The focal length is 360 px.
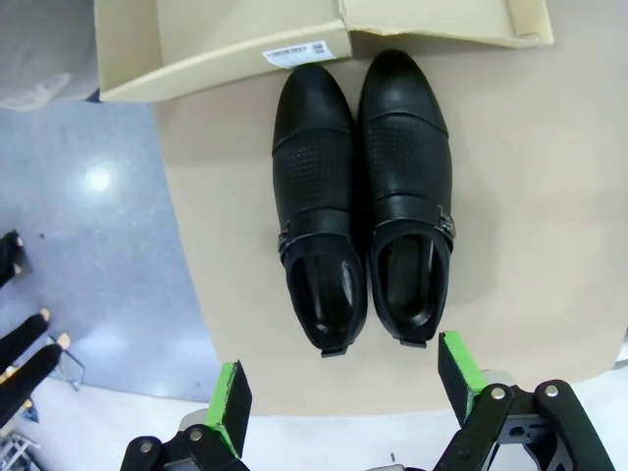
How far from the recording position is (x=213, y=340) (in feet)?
1.515

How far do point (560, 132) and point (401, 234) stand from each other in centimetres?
23.8

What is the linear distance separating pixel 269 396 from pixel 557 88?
0.546 m

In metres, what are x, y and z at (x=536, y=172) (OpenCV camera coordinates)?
(0.242, -0.077, 0.336)

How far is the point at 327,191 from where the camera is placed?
0.301 meters

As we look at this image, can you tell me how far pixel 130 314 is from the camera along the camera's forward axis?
1618mm

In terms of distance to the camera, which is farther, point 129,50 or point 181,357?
point 181,357

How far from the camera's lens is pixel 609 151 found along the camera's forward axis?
311mm

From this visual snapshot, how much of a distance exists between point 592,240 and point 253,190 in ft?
1.363

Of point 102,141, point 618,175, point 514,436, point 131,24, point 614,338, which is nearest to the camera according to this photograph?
point 514,436

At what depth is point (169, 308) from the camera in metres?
1.557

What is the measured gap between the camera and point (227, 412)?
0.113m

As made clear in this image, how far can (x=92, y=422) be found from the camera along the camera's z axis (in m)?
2.039

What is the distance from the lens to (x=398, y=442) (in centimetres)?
167.3

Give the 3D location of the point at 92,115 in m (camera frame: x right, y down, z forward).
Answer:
(-0.992, -0.563, 1.298)

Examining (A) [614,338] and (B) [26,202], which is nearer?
(A) [614,338]

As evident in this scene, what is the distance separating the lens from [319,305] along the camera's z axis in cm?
32.3

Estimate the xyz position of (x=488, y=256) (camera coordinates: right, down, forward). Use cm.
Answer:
(19.6, 1.6, 37.4)

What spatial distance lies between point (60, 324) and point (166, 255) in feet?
3.502

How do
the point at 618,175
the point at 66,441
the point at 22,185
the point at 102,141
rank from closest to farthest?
the point at 618,175 < the point at 102,141 < the point at 22,185 < the point at 66,441

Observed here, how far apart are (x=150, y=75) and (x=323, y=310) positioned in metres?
0.251

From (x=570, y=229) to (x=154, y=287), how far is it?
1600mm

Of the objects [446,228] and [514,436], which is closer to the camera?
[514,436]
